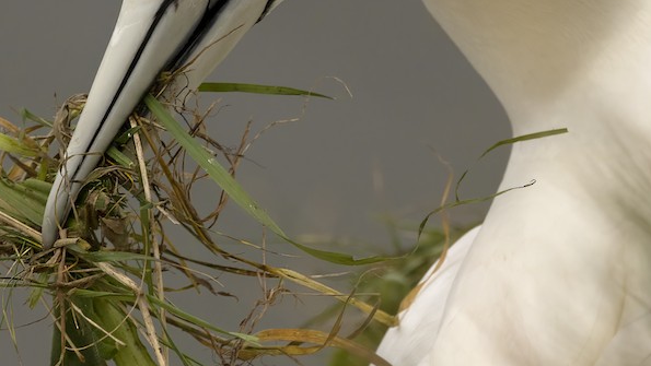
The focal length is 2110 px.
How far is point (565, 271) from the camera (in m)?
0.720
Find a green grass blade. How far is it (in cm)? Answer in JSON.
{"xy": [258, 89], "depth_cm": 74.1}
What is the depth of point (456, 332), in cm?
74.1
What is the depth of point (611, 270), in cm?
71.0
